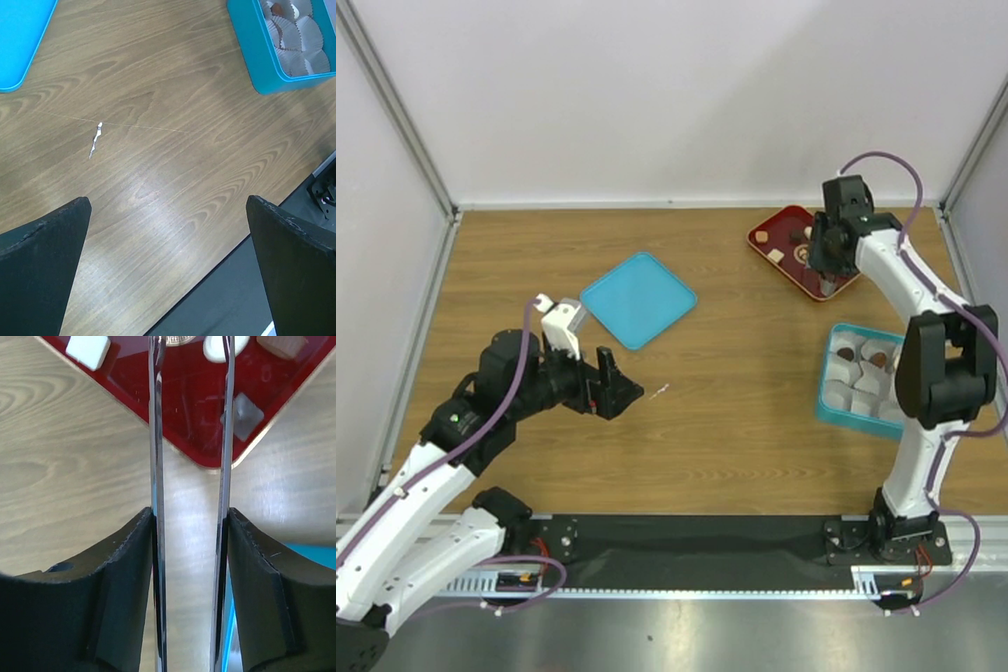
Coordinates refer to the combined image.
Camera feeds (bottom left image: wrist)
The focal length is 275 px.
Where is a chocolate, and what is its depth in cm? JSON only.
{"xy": [87, 346], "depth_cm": 22.4}
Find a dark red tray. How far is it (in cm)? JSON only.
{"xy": [192, 413], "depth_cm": 24.6}
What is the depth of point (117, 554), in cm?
8.7
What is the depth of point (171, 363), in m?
0.237
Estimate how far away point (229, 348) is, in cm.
22.7
